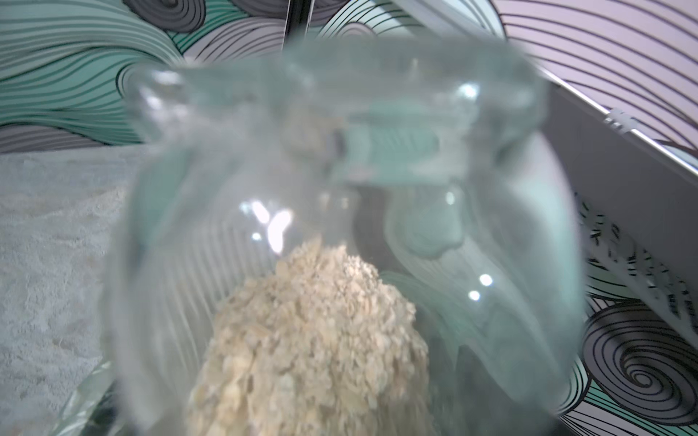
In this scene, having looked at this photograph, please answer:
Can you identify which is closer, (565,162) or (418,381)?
(418,381)

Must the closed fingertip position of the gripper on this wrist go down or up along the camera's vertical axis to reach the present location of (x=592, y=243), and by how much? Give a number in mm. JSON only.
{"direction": "up", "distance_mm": 31}

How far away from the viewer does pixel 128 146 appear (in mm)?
436

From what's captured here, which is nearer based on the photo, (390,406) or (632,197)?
(390,406)

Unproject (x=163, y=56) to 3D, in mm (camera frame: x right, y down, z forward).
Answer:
(-348, -268, 442)

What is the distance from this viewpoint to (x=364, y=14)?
1.402ft

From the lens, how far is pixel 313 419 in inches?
2.86

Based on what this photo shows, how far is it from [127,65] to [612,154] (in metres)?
0.651

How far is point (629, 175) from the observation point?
0.488ft

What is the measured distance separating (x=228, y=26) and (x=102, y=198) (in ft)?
1.172

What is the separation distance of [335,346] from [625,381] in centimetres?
42.9

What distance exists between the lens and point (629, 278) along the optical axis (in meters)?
0.166

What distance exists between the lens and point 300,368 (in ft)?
0.219

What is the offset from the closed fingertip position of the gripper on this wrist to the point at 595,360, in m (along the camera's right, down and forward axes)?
(0.305, 0.122, 0.216)

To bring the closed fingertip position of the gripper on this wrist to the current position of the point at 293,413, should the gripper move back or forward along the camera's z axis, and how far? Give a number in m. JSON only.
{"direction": "back", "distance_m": 0.032}

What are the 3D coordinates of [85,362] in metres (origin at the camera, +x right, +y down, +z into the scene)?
(-0.292, 0.148, 0.264)

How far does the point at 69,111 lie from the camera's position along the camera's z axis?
16.51 inches

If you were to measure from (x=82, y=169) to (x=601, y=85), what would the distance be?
693mm

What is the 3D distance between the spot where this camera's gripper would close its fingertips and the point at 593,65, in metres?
0.349

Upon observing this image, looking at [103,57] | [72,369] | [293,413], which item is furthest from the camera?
[103,57]

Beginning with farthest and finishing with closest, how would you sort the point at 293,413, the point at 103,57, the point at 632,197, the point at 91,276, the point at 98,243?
the point at 103,57
the point at 98,243
the point at 91,276
the point at 632,197
the point at 293,413

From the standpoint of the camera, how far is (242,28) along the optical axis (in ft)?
1.585

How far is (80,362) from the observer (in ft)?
0.861

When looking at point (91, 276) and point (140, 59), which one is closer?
point (91, 276)

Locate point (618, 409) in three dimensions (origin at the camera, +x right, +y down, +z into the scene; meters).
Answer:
(0.330, 0.228, 0.306)

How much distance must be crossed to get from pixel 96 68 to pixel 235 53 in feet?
0.731

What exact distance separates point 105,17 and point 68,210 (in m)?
0.276
